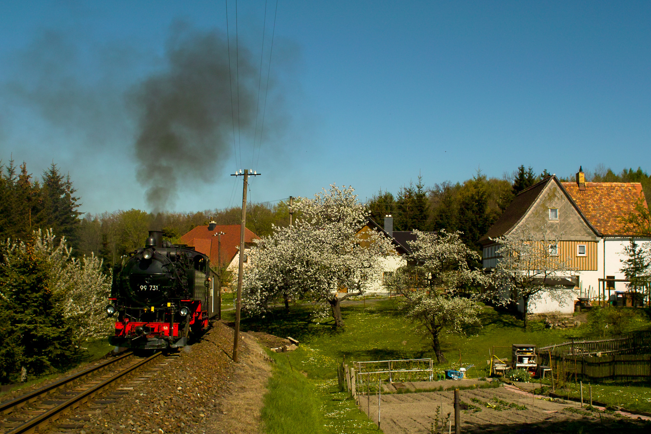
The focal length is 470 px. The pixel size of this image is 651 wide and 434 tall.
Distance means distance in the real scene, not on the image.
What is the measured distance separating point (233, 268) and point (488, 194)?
39.0m

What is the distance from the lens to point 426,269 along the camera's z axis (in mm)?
31632

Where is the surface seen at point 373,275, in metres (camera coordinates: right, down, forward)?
(3.63, 4.45, 35.68)

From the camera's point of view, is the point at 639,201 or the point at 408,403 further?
the point at 639,201

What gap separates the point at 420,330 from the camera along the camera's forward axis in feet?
88.9

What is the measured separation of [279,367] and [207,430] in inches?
475

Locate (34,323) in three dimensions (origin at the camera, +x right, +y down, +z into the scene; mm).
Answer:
(-14281, 5249, 23061)

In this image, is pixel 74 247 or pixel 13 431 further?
pixel 74 247

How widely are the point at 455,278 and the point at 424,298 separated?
517cm

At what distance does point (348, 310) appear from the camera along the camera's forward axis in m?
42.2

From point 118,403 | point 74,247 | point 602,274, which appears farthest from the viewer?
point 74,247

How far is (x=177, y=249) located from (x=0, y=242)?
2288 cm

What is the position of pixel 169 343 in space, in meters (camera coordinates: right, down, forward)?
(-5.09, 4.14, 15.41)

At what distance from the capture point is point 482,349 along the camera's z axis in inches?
1121

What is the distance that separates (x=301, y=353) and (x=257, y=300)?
7.91 meters

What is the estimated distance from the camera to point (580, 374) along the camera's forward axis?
66.7 ft

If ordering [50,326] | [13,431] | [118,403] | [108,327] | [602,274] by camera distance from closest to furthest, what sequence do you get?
[13,431], [118,403], [50,326], [108,327], [602,274]

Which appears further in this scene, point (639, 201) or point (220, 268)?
point (220, 268)

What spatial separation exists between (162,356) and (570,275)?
1236 inches

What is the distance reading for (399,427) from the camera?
1379 cm

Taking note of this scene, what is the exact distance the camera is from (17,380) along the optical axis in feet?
75.0

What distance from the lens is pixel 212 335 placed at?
23169 mm

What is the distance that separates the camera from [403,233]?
5955 centimetres
